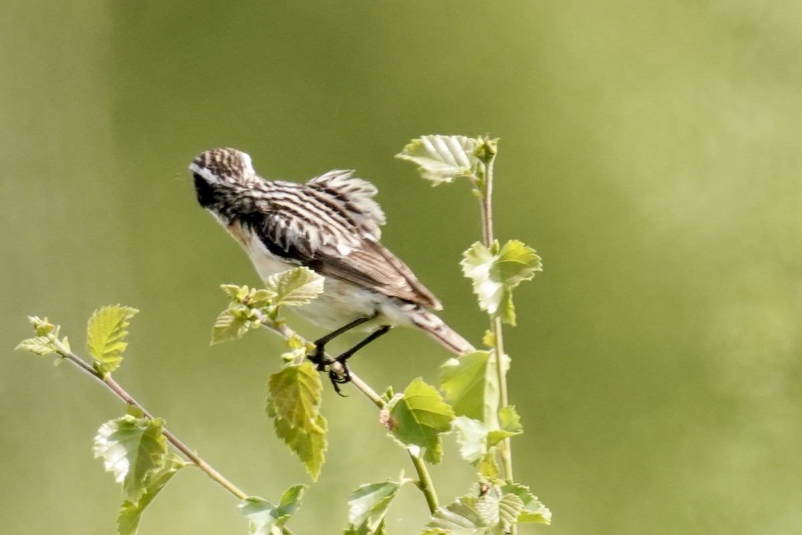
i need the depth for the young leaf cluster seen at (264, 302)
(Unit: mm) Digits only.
459

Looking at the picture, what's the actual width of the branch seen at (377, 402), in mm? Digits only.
3

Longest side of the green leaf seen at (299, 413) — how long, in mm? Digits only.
41

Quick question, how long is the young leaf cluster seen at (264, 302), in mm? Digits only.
42

